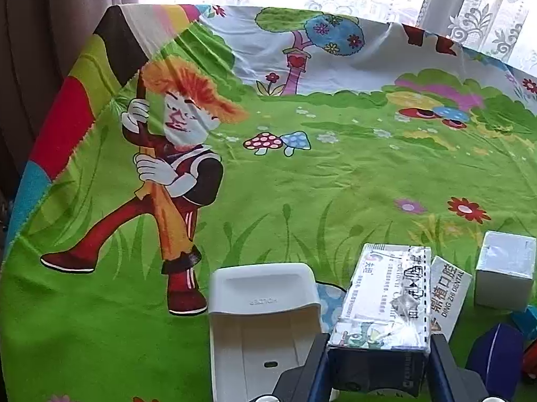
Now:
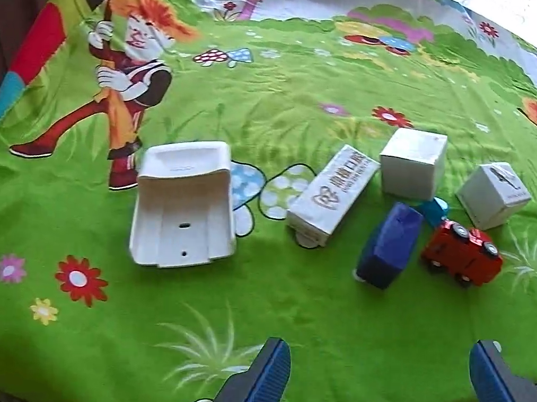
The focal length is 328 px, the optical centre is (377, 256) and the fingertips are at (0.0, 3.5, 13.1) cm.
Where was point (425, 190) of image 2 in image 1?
[521, 303]
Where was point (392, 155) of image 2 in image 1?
[489, 271]
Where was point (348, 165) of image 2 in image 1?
[442, 282]
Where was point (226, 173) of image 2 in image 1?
[316, 307]
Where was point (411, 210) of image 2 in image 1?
[510, 327]
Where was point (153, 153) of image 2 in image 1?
[223, 279]
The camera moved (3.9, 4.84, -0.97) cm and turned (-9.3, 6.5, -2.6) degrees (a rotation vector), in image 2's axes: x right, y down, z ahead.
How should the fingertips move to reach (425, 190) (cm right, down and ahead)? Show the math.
Match in image 1: (521, 303)
Lens distortion: too large to triangulate
Depth ~ 23.2 cm
Right of the camera = (x - centre x) * depth / focal length = (425 - 377) * 23.2 / 328 = 3.4 cm
Down from the camera = (y - centre y) * depth / focal length = (190 - 256) * 23.2 / 328 = -4.7 cm
Offset = (right, down, depth) - fingertips = (3.4, -4.7, 23.2) - (0.0, 3.5, 13.1) = (3.4, -8.2, 10.1) cm
Is that point where the fingertips would close? no
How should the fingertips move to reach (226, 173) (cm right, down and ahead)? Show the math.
Match in image 1: (316, 307)
Lens distortion: too large to triangulate
Depth ~ 18.2 cm
Right of the camera ~ -9.3 cm
Down from the camera ~ -5.1 cm
Offset = (right, down, depth) - fingertips = (-9.3, -5.1, 18.2) - (0.0, 3.5, 13.1) = (-9.3, -8.6, 5.1) cm
Is that point where the fingertips would close? no
